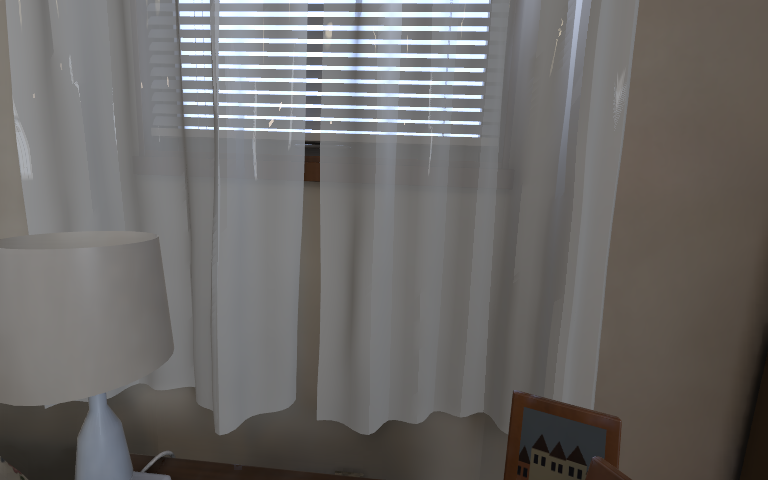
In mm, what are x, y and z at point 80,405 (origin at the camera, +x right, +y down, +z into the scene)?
(-770, 420, 841)

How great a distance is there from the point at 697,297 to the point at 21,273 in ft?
3.451

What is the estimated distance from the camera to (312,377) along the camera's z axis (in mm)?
779

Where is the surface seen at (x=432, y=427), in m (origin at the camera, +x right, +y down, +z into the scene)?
(0.113, 0.437, 0.773)

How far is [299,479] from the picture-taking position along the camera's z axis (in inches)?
18.76

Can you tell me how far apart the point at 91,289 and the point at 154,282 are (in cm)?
6.1

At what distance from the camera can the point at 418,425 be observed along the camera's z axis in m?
0.775

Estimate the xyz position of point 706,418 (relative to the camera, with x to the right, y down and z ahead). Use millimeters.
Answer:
(700, 387, 719)

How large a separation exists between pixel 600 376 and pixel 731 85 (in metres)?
0.627

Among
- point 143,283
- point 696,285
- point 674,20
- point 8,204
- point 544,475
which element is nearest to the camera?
point 143,283

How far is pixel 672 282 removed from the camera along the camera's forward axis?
686mm

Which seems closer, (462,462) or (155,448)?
(462,462)

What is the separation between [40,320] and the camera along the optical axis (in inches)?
11.88

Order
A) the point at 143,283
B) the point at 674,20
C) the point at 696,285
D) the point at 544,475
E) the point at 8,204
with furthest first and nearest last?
1. the point at 8,204
2. the point at 696,285
3. the point at 674,20
4. the point at 544,475
5. the point at 143,283

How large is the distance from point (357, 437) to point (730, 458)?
32.54 inches

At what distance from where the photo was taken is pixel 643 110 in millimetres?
645

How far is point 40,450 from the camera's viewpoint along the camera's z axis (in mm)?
870

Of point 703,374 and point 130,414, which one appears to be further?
point 130,414

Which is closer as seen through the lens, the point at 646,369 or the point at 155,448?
the point at 646,369

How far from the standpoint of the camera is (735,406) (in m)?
0.711

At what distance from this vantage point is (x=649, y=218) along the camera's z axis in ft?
2.204

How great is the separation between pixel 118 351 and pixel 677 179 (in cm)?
94.0

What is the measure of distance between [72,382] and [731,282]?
42.09 inches
